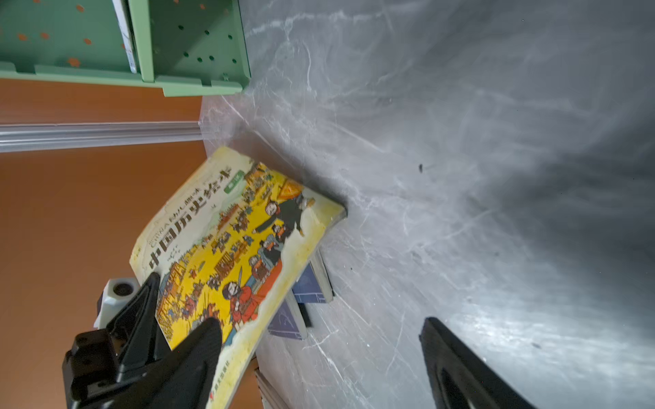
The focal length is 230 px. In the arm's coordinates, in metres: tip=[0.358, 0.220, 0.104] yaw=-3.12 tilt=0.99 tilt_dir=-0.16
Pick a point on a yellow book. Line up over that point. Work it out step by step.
Yellow book: at (228, 243)
Going straight down, the gripper lands at: (435, 258)
Offset right in the picture: about -0.153 m
Offset up in the picture: about -0.031 m (measured in the arm's xy plane; from this camera angle, the point appears above the landing spot)
Picture right, in the arm's axes = (cos(yaw), sin(yaw)) = (cos(-3.12), sin(-3.12)) = (-1.000, -0.022)
Picture up, in the arm's axes = (-sin(yaw), cos(yaw)) = (0.022, -1.000)
Move = offset right * picture right + offset up * picture up = -0.153 * (-1.000, -0.022) + (-0.031) * (0.022, -1.000) = (0.152, 0.034) m
Target = tip + move = (0.358, 0.220) + (0.152, 0.034) = (0.510, 0.254) m
Length of the move = sqrt(0.152^2 + 0.034^2) = 0.156 m
Lined up before the move (within 0.02 m)? 0.156 >= 0.02, so no
